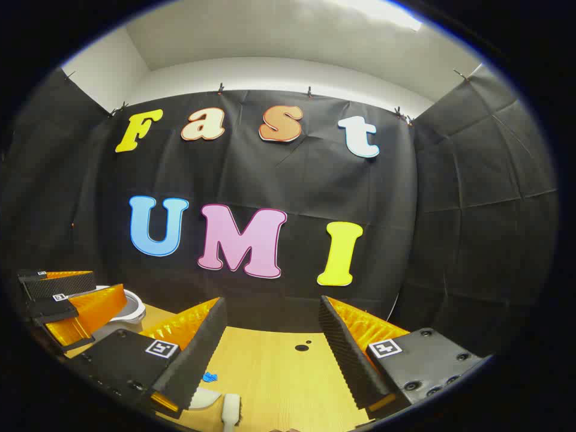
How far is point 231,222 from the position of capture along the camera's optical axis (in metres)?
0.71

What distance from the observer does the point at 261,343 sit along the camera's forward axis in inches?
23.12

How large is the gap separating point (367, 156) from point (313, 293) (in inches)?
27.59

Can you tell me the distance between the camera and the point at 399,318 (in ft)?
2.12

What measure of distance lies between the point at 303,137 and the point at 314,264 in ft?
1.94

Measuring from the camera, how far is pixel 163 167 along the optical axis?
0.70 m

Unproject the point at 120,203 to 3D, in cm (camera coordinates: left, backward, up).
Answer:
(79.8, -66.1, 7.5)

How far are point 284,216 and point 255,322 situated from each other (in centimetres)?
53.3

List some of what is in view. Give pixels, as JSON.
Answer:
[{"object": "trash", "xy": [209, 377]}]

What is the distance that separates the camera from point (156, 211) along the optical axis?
2.251 feet

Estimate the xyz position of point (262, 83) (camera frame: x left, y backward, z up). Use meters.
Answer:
(0.118, -0.805, 0.821)

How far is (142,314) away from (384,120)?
129.8cm

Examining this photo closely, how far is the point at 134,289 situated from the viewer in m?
0.66

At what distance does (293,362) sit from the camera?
469 millimetres

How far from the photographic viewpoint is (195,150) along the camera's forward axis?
71.7cm
